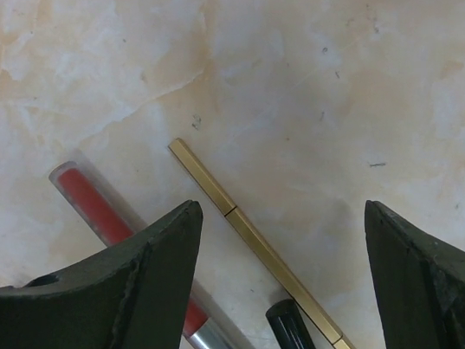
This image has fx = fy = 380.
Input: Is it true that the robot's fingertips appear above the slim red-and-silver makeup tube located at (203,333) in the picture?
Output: yes
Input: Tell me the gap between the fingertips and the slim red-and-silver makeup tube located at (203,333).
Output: 7 centimetres
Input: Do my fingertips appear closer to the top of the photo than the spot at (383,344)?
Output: yes
